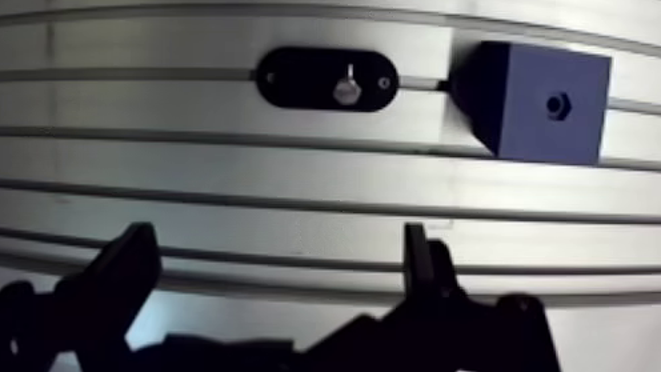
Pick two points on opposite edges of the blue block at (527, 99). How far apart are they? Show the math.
True span ≈ 7.5 cm
Endpoints: (522, 161), (533, 45)
Span in pixels = sqrt((533 - 522)^2 + (161 - 45)^2) = 117 px
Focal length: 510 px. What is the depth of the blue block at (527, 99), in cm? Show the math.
Depth = focal length * true span / span in pixels = 510 * 7.5 / 117 = 32.7 cm
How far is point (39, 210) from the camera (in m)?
0.397
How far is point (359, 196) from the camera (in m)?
0.401
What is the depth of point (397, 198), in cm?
40.2
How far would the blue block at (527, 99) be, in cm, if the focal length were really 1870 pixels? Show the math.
Depth = focal length * true span / span in pixels = 1870 * 7.5 / 117 = 119.9 cm
